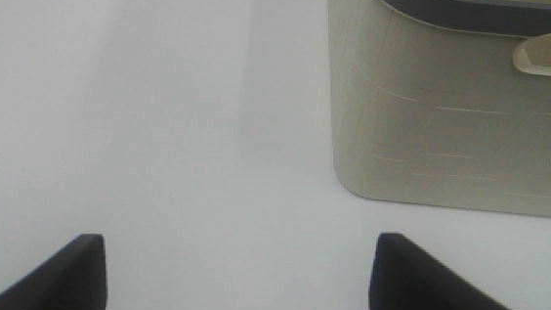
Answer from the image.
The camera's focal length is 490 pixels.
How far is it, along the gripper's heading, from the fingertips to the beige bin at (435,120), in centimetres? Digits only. 19.6
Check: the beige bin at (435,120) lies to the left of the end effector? no
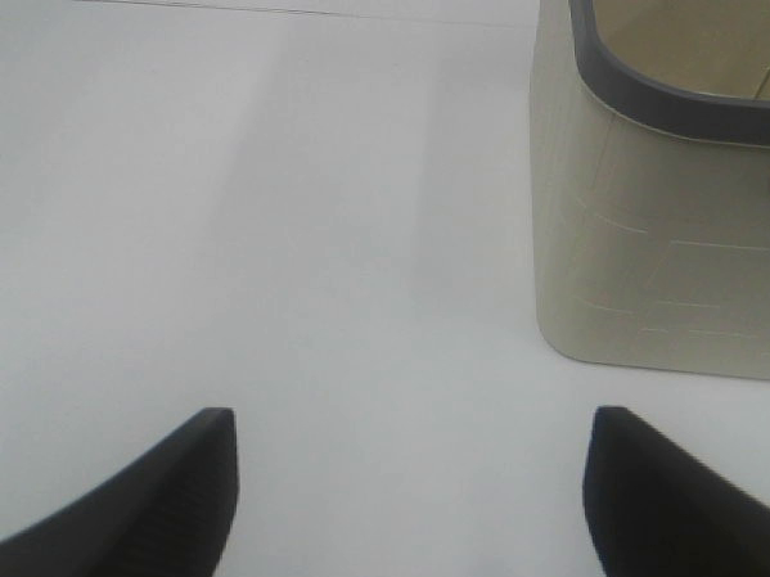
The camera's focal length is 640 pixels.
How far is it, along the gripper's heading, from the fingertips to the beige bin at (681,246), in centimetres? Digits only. 19.0
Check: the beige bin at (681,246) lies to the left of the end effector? no
